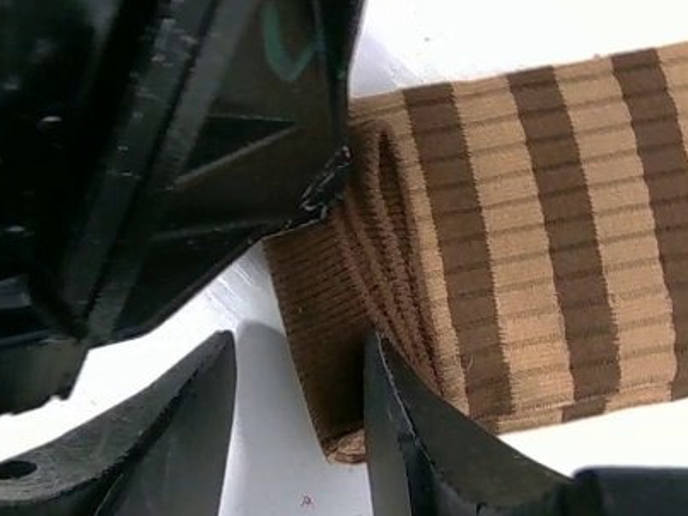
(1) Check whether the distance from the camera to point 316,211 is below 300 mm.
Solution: Yes
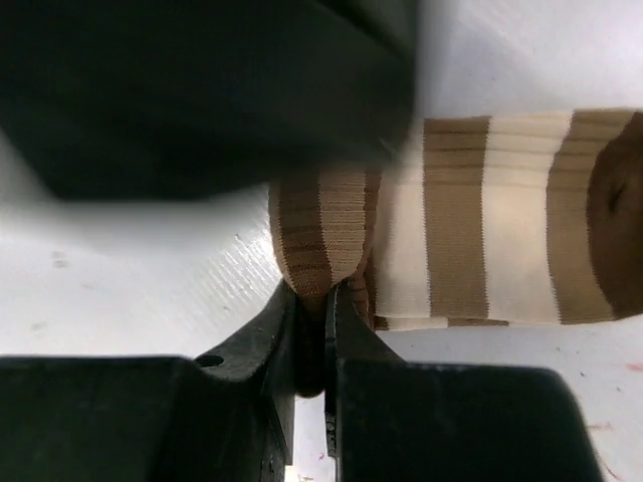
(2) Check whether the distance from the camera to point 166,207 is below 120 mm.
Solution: No
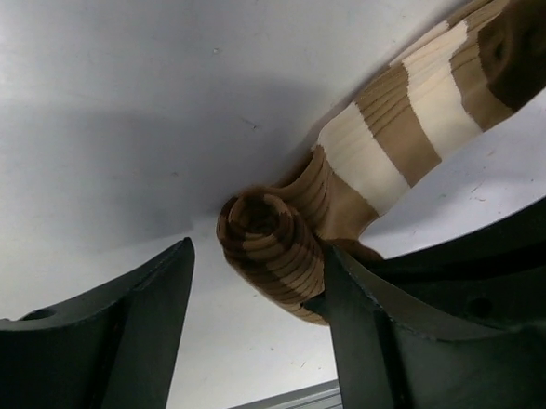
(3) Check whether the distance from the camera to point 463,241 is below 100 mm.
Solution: No
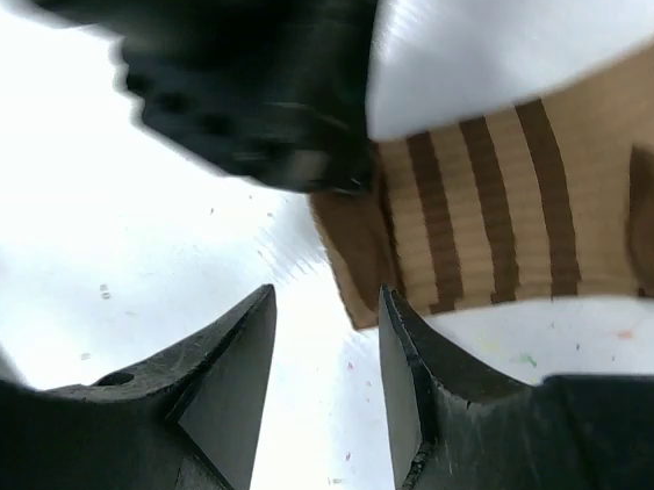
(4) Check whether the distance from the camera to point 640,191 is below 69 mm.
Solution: No
